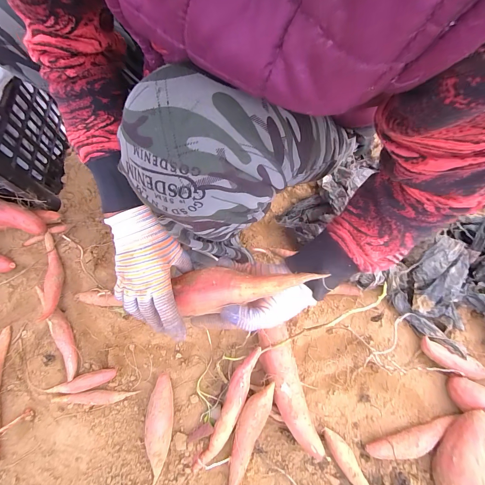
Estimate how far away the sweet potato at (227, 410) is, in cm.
48.3
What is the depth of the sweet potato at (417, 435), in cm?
47.3
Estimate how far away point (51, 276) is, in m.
0.535
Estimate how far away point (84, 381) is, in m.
0.488
